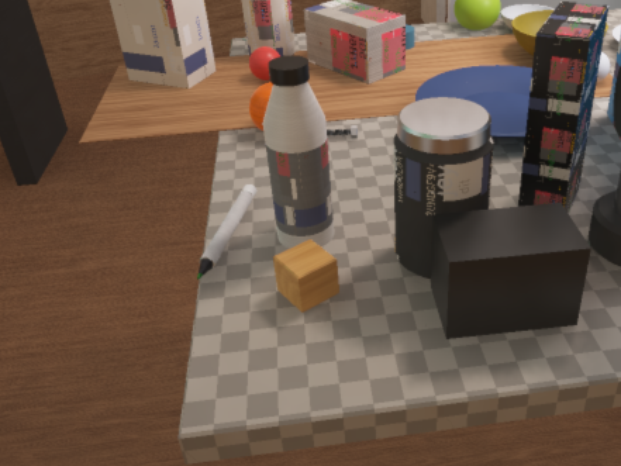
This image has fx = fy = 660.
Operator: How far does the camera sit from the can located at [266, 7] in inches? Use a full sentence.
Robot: In camera coordinates, the can located at [266, 7] has a depth of 34.3 inches.
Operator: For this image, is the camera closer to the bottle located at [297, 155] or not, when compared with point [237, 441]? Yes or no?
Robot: no
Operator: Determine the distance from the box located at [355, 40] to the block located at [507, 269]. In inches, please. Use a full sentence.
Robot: The distance separating the box located at [355, 40] and the block located at [507, 269] is roughly 18.8 inches.
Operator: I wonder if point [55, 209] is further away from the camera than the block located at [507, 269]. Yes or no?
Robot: yes
